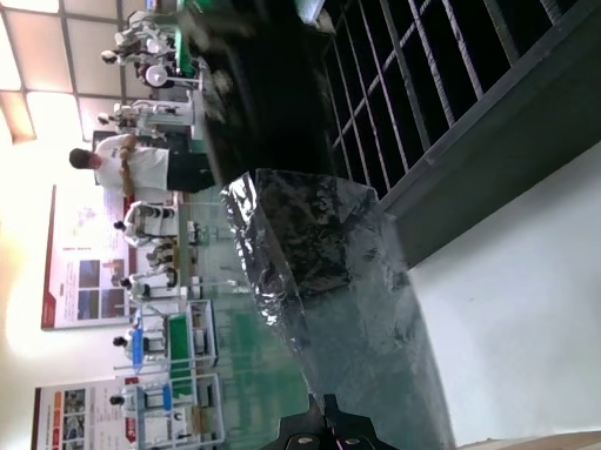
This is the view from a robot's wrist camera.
The spot at 276,390 sits 4.18 meters from the camera.
In this image, the depth of the spot at 242,376 is roughly 5.37 meters.
Relative to the camera, the spot at 35,98 sits at a depth of 7.98 meters.
The vector from the spot at 100,12 to the spot at 35,98 has a length of 2.14 meters.
From the lens, the spot at 593,310 is about 0.41 meters away.
The Euclidean distance from the spot at 242,376 to the spot at 593,310 measures 5.33 meters.
